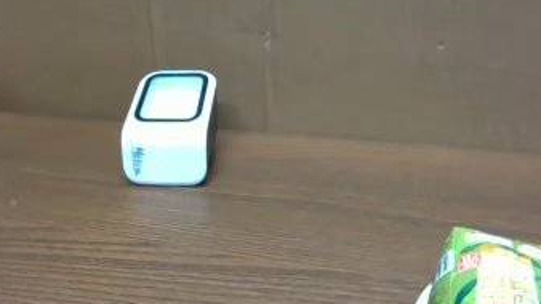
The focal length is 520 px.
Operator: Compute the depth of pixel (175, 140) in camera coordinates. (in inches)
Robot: Roughly 20.6 in
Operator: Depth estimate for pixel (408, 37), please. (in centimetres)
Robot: Roughly 58.9 cm
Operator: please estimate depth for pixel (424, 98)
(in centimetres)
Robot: Roughly 61.2 cm
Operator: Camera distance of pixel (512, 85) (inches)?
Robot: Roughly 23.0 in
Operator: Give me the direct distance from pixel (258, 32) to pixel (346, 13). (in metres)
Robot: Roughly 0.107 m
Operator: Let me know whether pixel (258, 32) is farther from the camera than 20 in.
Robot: Yes
